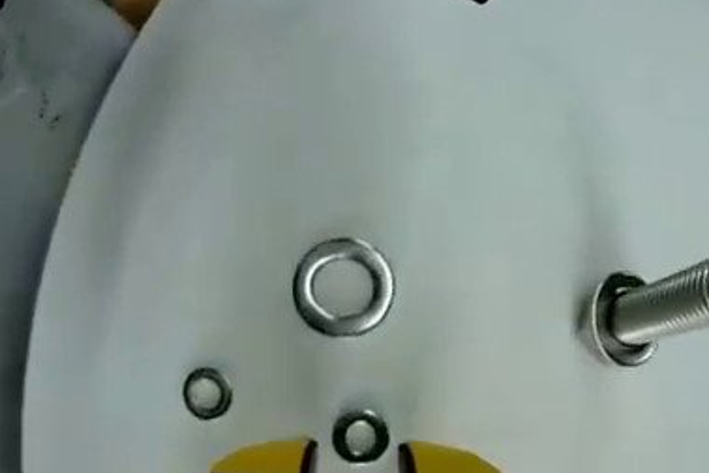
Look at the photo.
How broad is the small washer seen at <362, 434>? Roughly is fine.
Probably around 2 cm.

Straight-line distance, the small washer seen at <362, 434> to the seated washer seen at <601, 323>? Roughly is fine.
About 9 cm, straight-line.

